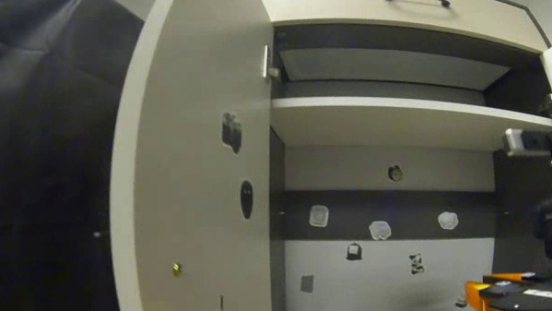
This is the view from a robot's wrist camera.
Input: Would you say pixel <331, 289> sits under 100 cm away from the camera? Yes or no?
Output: yes
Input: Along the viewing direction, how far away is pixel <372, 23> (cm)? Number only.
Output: 41.9
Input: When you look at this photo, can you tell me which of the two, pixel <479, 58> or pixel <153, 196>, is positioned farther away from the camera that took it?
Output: pixel <479, 58>
